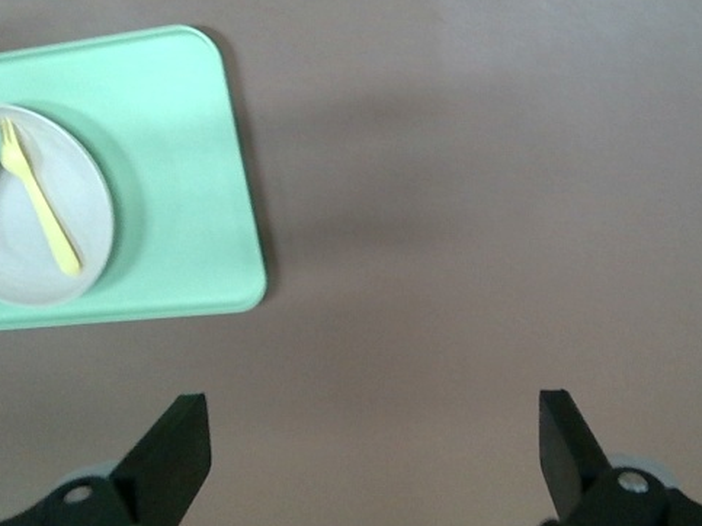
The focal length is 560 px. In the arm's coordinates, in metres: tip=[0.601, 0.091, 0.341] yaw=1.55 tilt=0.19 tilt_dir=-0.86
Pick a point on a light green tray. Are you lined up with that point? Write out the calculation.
Light green tray: pixel (141, 98)
Going straight down, the gripper lands at: (451, 169)
Error right in the image: about -0.278 m
Error up in the image: about 0.063 m
Image right, in the arm's axes = (cos(yaw), sin(yaw)) = (cos(1.55), sin(1.55)) = (0.021, 1.000)
Image up, in the arm's axes = (-sin(yaw), cos(yaw)) = (-1.000, 0.021)
Move = error right * image right + error up * image up = -0.278 * (0.021, 1.000) + 0.063 * (-1.000, 0.021) = (-0.069, -0.277) m
New position = tip + move = (0.601, 0.091) + (-0.069, -0.277) = (0.532, -0.186) m
Distance to move = sqrt((-0.069)^2 + (-0.277)^2) = 0.285 m
Lined up (within 0.02 m)? 0.285 >= 0.02, so no
